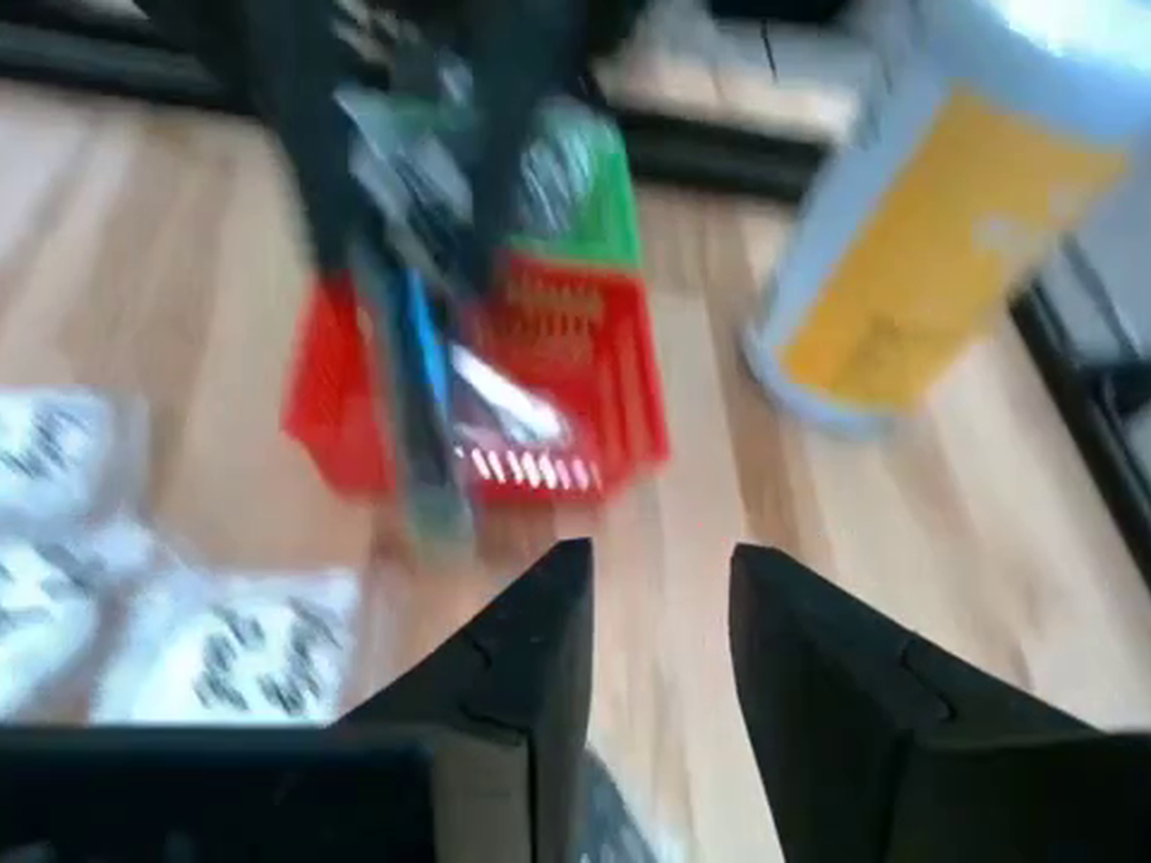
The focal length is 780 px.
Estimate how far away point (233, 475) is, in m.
0.336
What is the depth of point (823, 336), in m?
0.391
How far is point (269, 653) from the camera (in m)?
0.271
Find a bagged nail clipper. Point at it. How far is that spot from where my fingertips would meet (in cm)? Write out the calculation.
Where the fingertips would meet: at (663, 568), depth ≈ 10.9 cm
Bagged nail clipper: at (233, 658), depth ≈ 26.7 cm
Ahead = object depth - fingertip depth = 26.7 - 10.9 = 15.8 cm
Right of the fingertips ≈ -13.2 cm
Down from the fingertips ≈ 5.8 cm
Distance = √(ahead² + right² + down²) = √(15.8² + (-13.2)² + 5.8²) = 21.4 cm
